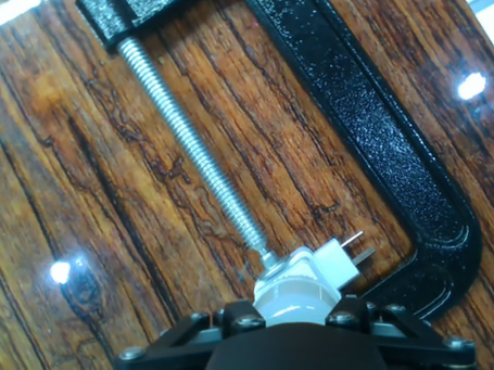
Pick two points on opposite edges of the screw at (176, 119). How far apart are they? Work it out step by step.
Physical size ~ 17.3 cm
Edges: (124, 39), (273, 266)
Size in pixels = sqrt((273 - 124)**2 + (266 - 39)**2) = 272 px
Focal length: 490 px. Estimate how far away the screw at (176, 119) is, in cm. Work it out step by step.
Depth = focal length * physical size / size in pixels = 490 * 17.3 / 272 = 31.2 cm
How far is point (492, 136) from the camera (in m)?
0.328
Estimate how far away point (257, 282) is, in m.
0.312
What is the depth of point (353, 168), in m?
0.331
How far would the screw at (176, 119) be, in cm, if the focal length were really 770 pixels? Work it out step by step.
Depth = focal length * physical size / size in pixels = 770 * 17.3 / 272 = 49.0 cm
